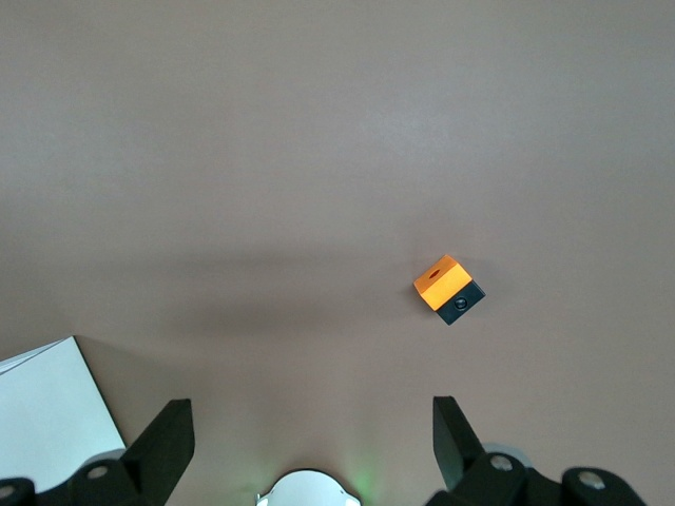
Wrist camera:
the orange block distance from fingertips - 449 mm
